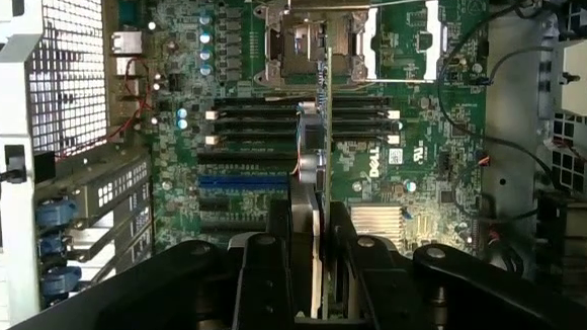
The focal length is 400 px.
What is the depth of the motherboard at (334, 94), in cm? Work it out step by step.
Real span ~ 27.8 cm
Edges: (153, 94), (485, 94)
Span in the image = 485 - 153 = 332 px
Depth = focal length * real span / span in the image = 400 * 27.8 / 332 = 33.5 cm
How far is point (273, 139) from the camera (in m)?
0.337
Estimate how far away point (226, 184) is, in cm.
34.0
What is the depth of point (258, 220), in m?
0.345
